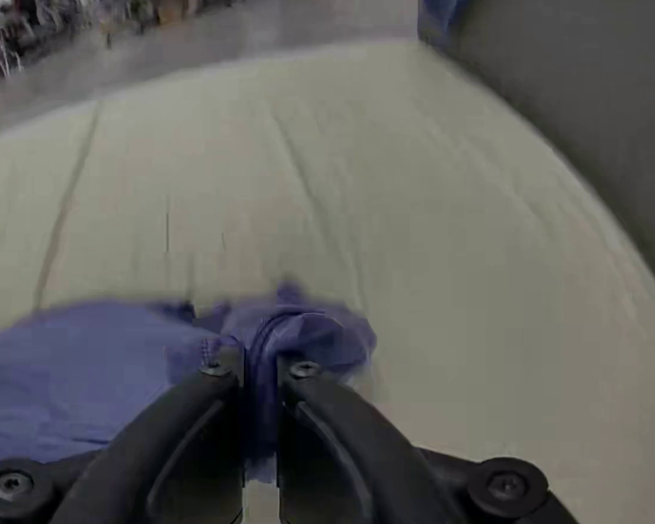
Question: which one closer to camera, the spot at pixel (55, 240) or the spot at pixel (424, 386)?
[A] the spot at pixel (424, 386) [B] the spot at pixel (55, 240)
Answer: [A]

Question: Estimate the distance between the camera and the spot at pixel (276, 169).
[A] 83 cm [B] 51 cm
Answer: [B]

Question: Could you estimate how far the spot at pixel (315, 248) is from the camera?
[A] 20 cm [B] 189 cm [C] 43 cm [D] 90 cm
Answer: [C]

